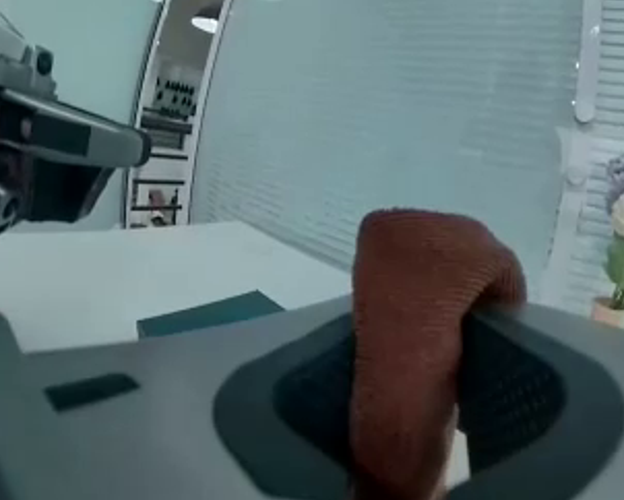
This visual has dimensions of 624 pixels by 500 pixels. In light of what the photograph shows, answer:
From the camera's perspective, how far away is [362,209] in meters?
0.652

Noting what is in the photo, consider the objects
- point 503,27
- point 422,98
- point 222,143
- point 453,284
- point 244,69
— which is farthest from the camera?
point 222,143

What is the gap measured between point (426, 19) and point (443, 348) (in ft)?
2.077

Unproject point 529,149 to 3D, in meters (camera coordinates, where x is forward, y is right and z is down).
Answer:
(0.399, 0.344, -0.143)

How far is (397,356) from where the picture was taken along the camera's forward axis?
8.0cm

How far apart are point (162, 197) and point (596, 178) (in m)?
2.810

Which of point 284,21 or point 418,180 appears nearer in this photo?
point 418,180

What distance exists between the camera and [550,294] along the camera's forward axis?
1.390 feet

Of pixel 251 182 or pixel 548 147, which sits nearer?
pixel 548 147

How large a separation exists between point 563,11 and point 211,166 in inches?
41.45

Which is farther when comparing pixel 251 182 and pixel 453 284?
pixel 251 182

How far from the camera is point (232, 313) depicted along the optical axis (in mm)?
380

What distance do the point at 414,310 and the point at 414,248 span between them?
0.65 inches

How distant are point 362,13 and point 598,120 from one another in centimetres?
55.7

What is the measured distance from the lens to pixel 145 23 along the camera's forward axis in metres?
1.498

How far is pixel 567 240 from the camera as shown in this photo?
1.270 ft

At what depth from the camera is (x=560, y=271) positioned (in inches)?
15.91

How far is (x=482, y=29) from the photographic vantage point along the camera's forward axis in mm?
397

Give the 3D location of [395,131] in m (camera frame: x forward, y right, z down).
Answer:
(0.565, 0.156, -0.227)

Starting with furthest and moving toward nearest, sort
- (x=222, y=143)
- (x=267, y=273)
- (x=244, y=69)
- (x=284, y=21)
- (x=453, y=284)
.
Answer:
(x=222, y=143) → (x=244, y=69) → (x=284, y=21) → (x=267, y=273) → (x=453, y=284)

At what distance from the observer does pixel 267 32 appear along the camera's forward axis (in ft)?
2.612

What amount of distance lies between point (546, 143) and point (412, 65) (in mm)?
307

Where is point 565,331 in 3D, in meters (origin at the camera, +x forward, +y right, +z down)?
(0.063, 0.058, 0.025)
